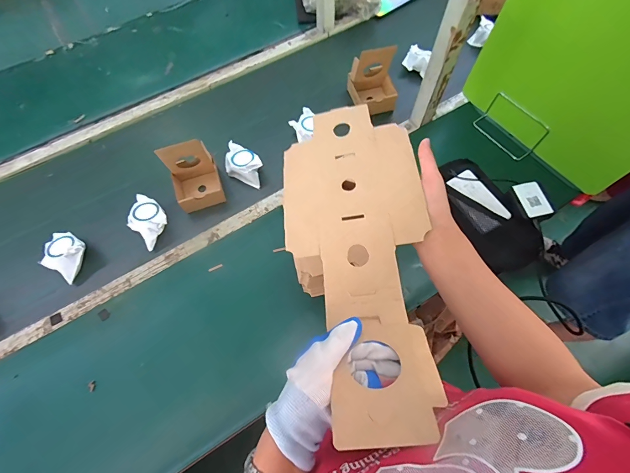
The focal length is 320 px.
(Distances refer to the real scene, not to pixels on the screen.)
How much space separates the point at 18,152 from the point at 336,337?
1010mm

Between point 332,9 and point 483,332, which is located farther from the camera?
point 332,9

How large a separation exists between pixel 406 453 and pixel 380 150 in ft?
1.188

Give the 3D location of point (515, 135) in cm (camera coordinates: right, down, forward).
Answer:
(49.6, -24.9, 78.5)

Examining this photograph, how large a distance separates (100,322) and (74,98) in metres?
0.676

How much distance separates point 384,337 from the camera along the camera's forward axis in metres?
0.342

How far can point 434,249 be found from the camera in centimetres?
39.6

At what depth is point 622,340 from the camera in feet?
4.323

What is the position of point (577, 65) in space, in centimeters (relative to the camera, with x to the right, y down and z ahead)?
(48.8, -31.8, 59.1)

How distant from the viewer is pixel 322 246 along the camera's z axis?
0.416 metres

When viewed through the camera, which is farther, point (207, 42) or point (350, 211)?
point (207, 42)

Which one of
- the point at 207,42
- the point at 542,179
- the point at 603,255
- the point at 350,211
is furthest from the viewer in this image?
the point at 207,42

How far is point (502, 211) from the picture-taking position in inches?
25.91

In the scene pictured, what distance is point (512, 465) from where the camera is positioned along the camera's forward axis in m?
0.199

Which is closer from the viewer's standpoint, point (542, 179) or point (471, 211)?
point (471, 211)

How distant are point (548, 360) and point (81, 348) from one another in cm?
75.7

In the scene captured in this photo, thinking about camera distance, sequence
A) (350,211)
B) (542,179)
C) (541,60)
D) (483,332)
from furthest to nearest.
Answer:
(542,179) > (541,60) > (350,211) > (483,332)

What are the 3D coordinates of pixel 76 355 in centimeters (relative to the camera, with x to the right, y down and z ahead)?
(-45.9, 22.9, 61.0)

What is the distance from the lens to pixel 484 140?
31.30 inches

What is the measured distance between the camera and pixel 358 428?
275 millimetres

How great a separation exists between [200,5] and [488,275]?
1.217 meters

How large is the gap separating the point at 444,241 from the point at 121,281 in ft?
2.091

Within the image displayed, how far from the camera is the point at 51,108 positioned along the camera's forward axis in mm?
888
